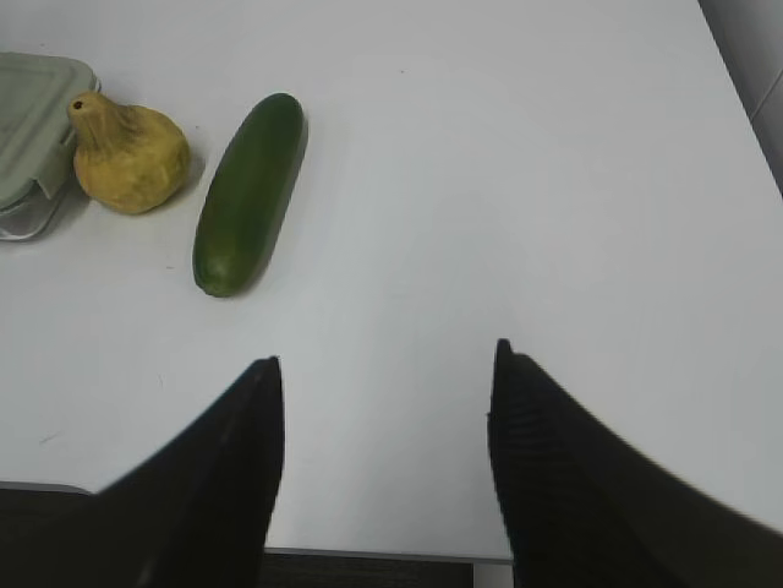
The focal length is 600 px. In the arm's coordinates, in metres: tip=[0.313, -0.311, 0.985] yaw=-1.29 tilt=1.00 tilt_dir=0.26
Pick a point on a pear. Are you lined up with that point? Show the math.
Pear: at (129, 152)
Going straight down, the gripper lands at: (366, 563)
Gap right in the picture ≈ -0.157 m
Gap up in the picture ≈ 0.237 m
Picture right, in the arm's axes = (cos(yaw), sin(yaw)) = (cos(-1.29), sin(-1.29)) = (0.277, -0.961)
Picture up, in the arm's axes = (-sin(yaw), cos(yaw)) = (0.961, 0.277)
Move = gap right · picture right + gap up · picture up = -0.157 · (0.277, -0.961) + 0.237 · (0.961, 0.277) = (0.184, 0.217) m
Target = tip + move = (0.313, -0.311) + (0.184, 0.217) = (0.497, -0.094) m
Length of the move = √(0.184² + 0.217²) = 0.285 m
Lined up (within 0.02 m)? 0.285 ≥ 0.02, so no
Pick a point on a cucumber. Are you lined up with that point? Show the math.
Cucumber: at (251, 191)
Going straight down, the gripper lands at: (366, 563)
Gap right in the picture ≈ -0.079 m
Gap up in the picture ≈ 0.221 m
Picture right, in the arm's axes = (cos(yaw), sin(yaw)) = (cos(-1.29), sin(-1.29)) = (0.277, -0.961)
Picture up, in the arm's axes = (-sin(yaw), cos(yaw)) = (0.961, 0.277)
Move = gap right · picture right + gap up · picture up = -0.079 · (0.277, -0.961) + 0.221 · (0.961, 0.277) = (0.190, 0.137) m
Target = tip + move = (0.313, -0.311) + (0.190, 0.137) = (0.503, -0.174) m
Length of the move = √(0.190² + 0.137²) = 0.234 m
Lined up (within 0.02 m)? 0.234 ≥ 0.02, so no
